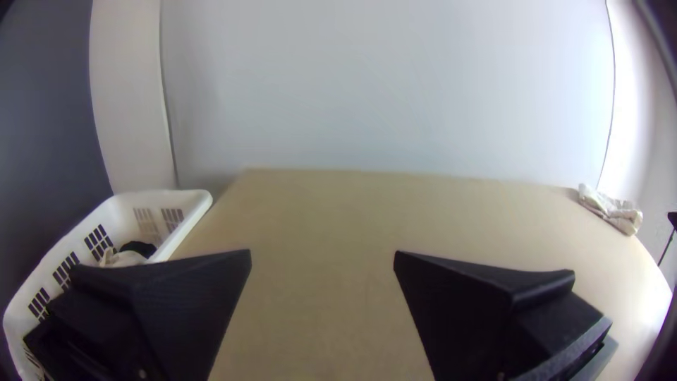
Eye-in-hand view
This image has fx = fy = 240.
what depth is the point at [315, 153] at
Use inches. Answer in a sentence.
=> The scene depth at the point at [315, 153] is 26.8 inches.
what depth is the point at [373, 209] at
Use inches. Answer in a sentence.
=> The scene depth at the point at [373, 209] is 16.8 inches.
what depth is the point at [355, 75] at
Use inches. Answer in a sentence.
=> The scene depth at the point at [355, 75] is 22.3 inches.
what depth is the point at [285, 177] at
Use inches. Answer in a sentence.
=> The scene depth at the point at [285, 177] is 22.0 inches.
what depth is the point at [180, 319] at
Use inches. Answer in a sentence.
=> The scene depth at the point at [180, 319] is 2.1 inches.
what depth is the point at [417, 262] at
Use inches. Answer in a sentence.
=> The scene depth at the point at [417, 262] is 3.4 inches.
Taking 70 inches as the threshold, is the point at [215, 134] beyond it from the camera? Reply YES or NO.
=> NO.
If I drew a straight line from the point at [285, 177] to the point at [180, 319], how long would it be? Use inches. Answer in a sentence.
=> The distance from the point at [285, 177] to the point at [180, 319] is 20.2 inches.
